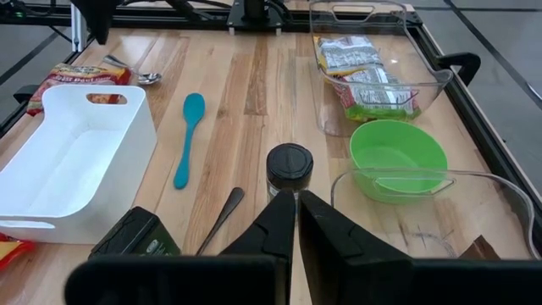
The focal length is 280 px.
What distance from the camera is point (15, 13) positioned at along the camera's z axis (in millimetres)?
662

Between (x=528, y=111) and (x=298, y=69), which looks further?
(x=528, y=111)

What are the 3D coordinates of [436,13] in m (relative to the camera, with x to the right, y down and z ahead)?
(1.738, -1.469, 2.839)

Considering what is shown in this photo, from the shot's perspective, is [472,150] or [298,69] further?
[298,69]

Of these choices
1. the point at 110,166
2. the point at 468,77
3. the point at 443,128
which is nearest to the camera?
the point at 110,166

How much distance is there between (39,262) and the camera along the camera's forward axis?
0.297 m

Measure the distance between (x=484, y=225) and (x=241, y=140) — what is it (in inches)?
13.22

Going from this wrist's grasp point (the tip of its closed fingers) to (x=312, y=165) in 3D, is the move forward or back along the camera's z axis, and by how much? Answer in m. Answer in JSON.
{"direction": "forward", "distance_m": 0.149}

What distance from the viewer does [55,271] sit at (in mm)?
291

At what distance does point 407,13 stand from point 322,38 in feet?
0.789

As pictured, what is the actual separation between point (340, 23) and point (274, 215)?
2.278 feet

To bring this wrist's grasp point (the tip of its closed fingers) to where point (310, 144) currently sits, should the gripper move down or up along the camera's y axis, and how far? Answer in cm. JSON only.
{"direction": "up", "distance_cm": 3.3}

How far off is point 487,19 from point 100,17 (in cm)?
361.9

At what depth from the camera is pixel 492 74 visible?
213.8 cm

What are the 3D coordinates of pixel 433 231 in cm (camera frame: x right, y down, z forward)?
(19.4, 9.3, 32.5)

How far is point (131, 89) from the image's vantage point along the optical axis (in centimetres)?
36.7

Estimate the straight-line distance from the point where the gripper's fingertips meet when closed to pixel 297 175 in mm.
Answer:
137

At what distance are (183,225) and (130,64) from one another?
0.392 metres

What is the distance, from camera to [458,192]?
1.183ft

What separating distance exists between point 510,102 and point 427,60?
6.355 feet

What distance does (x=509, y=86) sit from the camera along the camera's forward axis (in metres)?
2.032

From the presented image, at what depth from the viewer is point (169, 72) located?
0.535 meters

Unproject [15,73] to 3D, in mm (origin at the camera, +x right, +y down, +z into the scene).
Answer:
(-1904, -603, 2025)

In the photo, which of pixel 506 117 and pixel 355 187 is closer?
pixel 355 187

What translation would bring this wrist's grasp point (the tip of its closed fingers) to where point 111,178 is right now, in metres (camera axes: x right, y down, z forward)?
(-0.180, 0.007, 0.179)

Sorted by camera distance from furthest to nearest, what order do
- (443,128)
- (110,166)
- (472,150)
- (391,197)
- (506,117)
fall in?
(506,117)
(443,128)
(472,150)
(391,197)
(110,166)

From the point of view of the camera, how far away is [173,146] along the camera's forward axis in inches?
16.11
